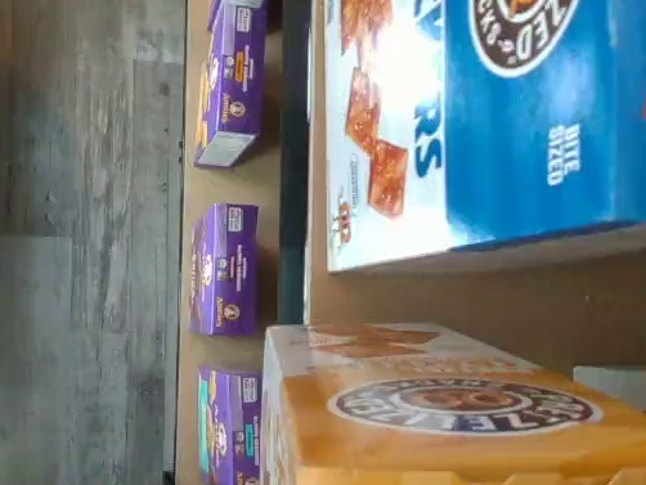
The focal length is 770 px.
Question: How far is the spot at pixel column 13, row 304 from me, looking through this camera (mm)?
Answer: approximately 1000 mm

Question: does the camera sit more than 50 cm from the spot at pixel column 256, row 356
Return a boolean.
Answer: true

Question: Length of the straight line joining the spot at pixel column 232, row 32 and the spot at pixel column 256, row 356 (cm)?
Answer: approximately 41.3 cm

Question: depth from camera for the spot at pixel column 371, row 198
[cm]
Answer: approximately 30.3 cm

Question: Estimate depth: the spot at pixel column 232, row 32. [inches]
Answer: approximately 32.9 in

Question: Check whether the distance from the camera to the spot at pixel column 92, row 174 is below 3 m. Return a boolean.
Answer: true

